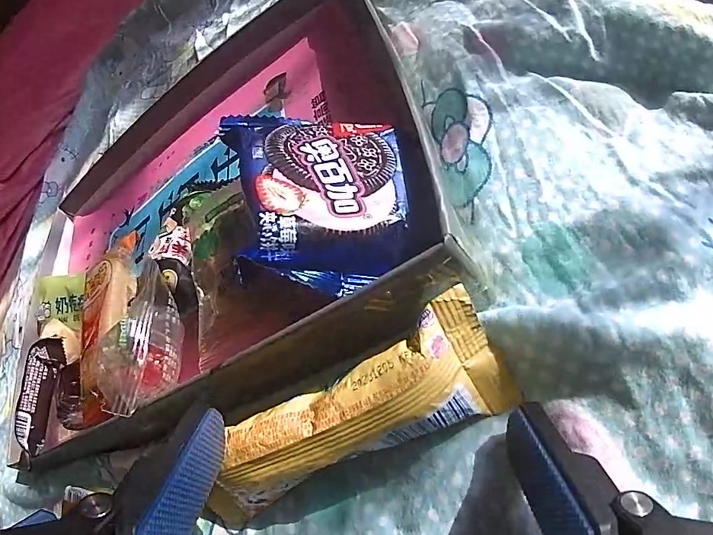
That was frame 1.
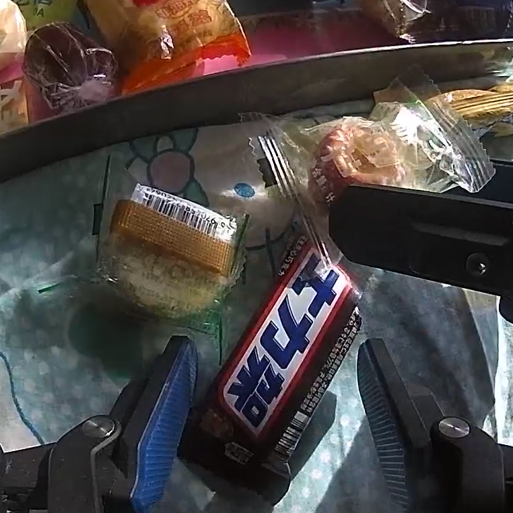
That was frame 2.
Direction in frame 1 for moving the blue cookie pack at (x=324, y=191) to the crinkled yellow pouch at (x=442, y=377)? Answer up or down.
Down
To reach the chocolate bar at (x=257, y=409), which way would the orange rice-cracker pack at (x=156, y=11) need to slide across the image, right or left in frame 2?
Right
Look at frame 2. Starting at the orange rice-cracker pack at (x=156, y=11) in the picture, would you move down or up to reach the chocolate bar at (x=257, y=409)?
Down
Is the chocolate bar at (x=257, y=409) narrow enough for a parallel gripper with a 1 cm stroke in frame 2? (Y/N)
N
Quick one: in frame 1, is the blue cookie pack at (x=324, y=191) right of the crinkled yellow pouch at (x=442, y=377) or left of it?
Left
